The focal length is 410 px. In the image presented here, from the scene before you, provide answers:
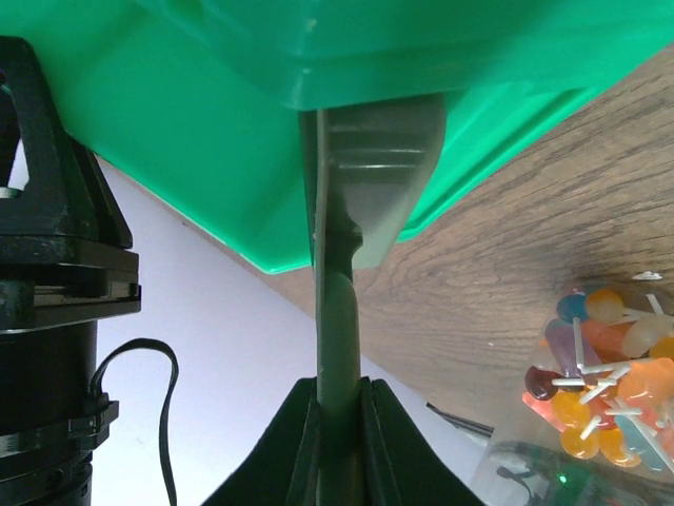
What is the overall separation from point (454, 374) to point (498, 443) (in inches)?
10.76

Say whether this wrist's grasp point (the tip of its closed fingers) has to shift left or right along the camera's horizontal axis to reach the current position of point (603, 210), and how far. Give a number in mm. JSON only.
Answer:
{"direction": "right", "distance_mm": 94}

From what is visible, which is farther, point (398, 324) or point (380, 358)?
point (380, 358)

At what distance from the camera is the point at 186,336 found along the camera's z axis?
651 mm

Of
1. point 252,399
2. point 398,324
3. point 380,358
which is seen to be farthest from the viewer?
point 252,399

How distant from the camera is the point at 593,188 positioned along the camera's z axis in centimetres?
13.9

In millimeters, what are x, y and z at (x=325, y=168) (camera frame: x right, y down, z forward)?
(-2, -17, 83)

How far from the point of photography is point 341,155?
81 millimetres

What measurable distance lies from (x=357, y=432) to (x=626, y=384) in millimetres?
132

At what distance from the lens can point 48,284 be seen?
132 mm

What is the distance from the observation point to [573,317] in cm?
18.0

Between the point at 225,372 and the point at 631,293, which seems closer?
the point at 631,293

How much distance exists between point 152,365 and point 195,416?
0.104 m

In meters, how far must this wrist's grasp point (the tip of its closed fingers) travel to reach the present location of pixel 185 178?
0.098

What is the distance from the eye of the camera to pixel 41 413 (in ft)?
0.427

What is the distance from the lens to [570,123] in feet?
0.407

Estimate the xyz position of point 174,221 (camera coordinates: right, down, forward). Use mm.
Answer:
(-265, -51, 676)

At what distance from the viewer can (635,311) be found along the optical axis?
0.543ft

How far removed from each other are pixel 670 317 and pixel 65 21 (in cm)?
25.6

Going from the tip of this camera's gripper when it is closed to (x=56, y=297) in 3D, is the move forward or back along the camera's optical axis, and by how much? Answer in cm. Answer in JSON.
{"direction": "forward", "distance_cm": 3.0}

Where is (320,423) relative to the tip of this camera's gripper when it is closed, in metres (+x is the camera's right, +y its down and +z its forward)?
(-0.004, -0.003, -0.019)

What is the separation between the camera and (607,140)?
122 mm

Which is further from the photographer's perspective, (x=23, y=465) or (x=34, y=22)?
(x=34, y=22)

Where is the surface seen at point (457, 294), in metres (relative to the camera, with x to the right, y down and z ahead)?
(0.082, 0.028, 0.274)

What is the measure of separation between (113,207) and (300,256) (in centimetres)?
8.5

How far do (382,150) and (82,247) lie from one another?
0.105 metres

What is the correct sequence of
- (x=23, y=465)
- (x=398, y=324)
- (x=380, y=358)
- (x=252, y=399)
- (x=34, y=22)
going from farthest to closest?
1. (x=252, y=399)
2. (x=380, y=358)
3. (x=398, y=324)
4. (x=34, y=22)
5. (x=23, y=465)
